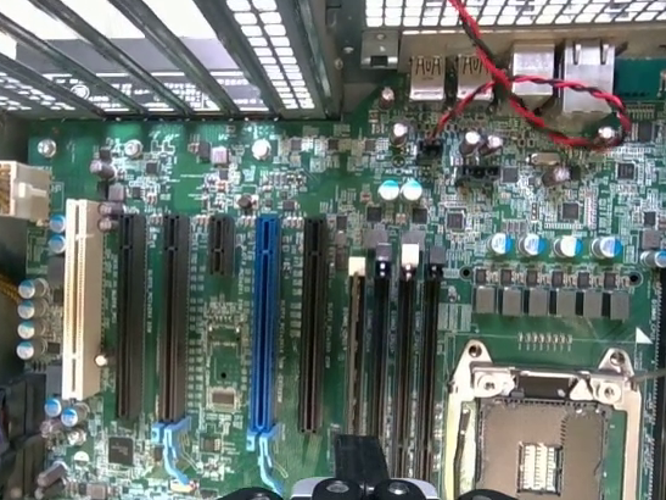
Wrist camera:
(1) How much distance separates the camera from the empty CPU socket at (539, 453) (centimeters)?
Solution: ~19.7 centimeters
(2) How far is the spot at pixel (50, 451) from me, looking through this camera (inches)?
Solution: ~8.4 inches
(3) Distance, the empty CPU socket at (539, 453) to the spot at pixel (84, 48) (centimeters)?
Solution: ~22.4 centimeters
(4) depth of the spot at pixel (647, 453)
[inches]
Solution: ~7.6 inches
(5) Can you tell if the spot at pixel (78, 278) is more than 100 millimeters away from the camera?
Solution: Yes
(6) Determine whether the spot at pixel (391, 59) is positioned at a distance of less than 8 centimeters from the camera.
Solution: No
